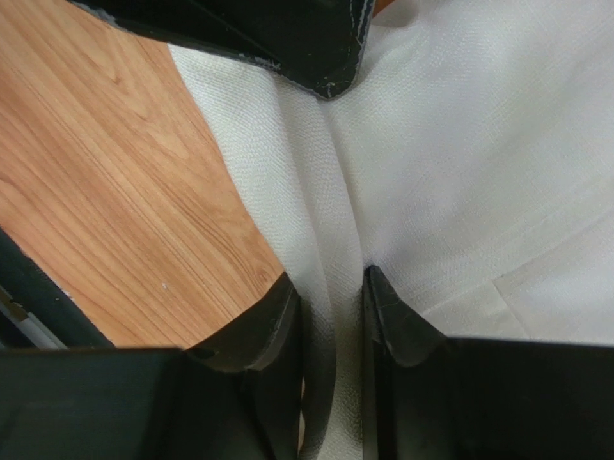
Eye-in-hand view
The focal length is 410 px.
- Checking: how far is the point at x=251, y=48 from the napkin @ x=551, y=144?
- 102 millimeters.
- Estimate how far from the lens the napkin @ x=551, y=144 is.
- 132 millimeters.
- What distance separates the point at x=378, y=299 from the point at x=275, y=377?
- 35 millimeters.
- Is it more than 90 millimeters from the camera to the point at x=148, y=230? Return a boolean.
- True
- How big is the depth gap between the point at x=481, y=146 and the point at x=275, y=377?
- 47 millimeters.
